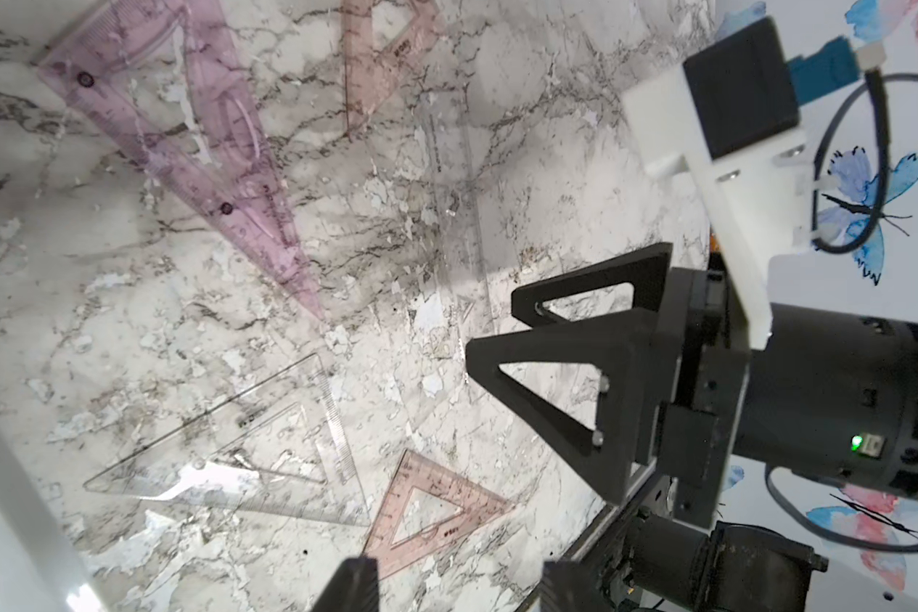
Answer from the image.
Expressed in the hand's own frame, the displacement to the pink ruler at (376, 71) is 36 mm to the left, 77 mm up and 178 mm forward.
